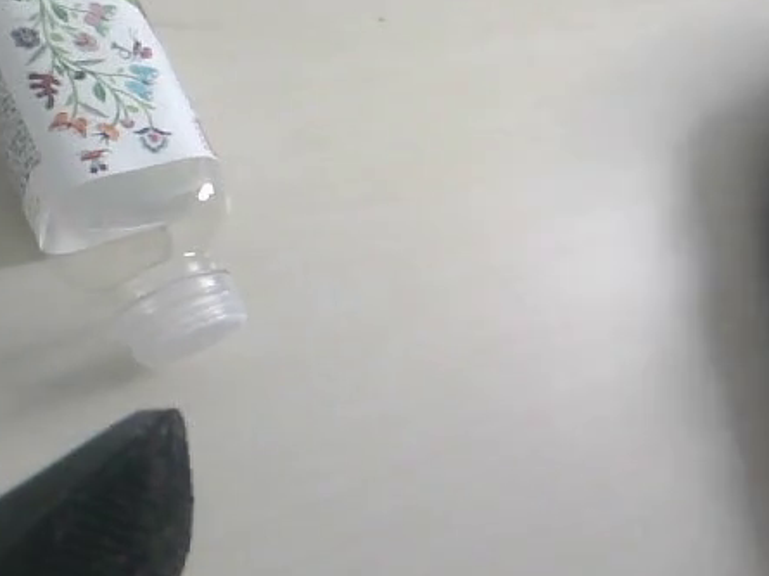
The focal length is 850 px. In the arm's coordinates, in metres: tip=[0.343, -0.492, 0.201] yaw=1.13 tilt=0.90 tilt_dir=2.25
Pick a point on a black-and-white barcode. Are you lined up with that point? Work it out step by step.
Black-and-white barcode: at (12, 137)
Where the gripper would land if lowered vertically: (187, 573)
Error right in the picture: about -0.083 m
Error up in the picture: about 0.129 m
Picture right, in the arm's axes = (cos(yaw), sin(yaw)) = (cos(1.13), sin(1.13)) = (0.427, 0.904)
Picture up, in the arm's axes = (-sin(yaw), cos(yaw)) = (-0.904, 0.427)
Move = error right * picture right + error up * picture up = -0.083 * (0.427, 0.904) + 0.129 * (-0.904, 0.427) = (-0.152, -0.020) m
New position = tip + move = (0.343, -0.492) + (-0.152, -0.020) = (0.191, -0.512) m
Distance to move = sqrt((-0.152)^2 + (-0.020)^2) = 0.153 m
Lined up (within 0.02 m)? 0.153 >= 0.02, so no
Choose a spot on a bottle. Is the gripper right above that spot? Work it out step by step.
Bottle: at (97, 134)
Where the gripper would land if lowered vertically: (187, 573)
Error right in the picture: about -0.060 m
Error up in the picture: about 0.129 m
Picture right, in the arm's axes = (cos(yaw), sin(yaw)) = (cos(1.13), sin(1.13)) = (0.427, 0.904)
Picture up, in the arm's axes = (-sin(yaw), cos(yaw)) = (-0.904, 0.427)
Move = error right * picture right + error up * picture up = -0.060 * (0.427, 0.904) + 0.129 * (-0.904, 0.427) = (-0.142, 0.001) m
New position = tip + move = (0.343, -0.492) + (-0.142, 0.001) = (0.201, -0.491) m
Distance to move = sqrt((-0.142)^2 + 0.001^2) = 0.142 m
Lined up (within 0.02 m)? 0.142 >= 0.02, so no
